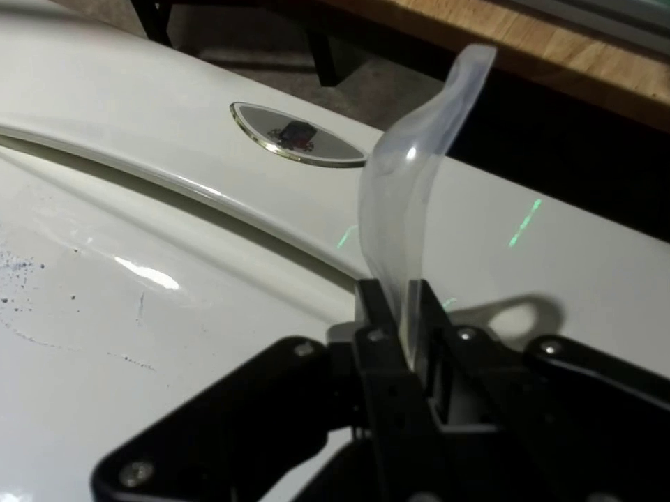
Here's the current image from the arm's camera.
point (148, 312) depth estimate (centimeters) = 23.0
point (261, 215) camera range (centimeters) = 26.0
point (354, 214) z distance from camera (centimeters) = 27.1
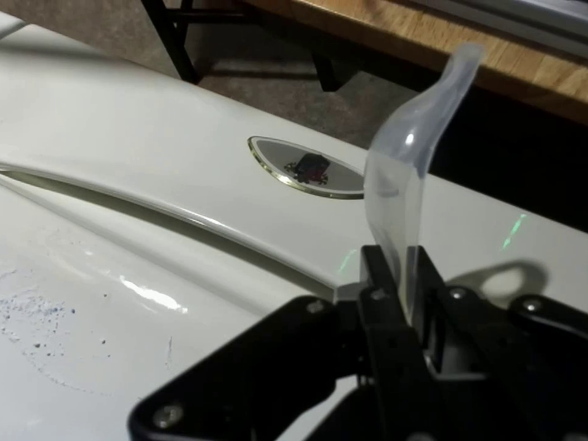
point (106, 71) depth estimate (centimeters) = 34.4
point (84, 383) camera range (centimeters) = 22.0
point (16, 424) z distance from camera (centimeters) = 22.2
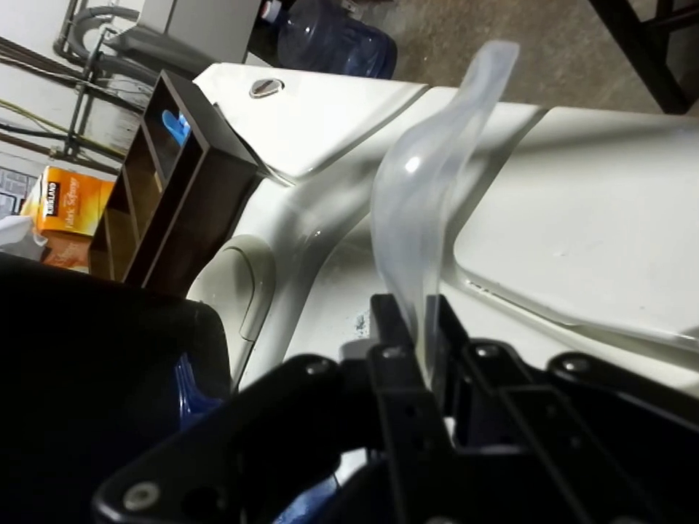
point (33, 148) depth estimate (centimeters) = 204.7
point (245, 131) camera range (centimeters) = 60.5
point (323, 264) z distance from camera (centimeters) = 37.1
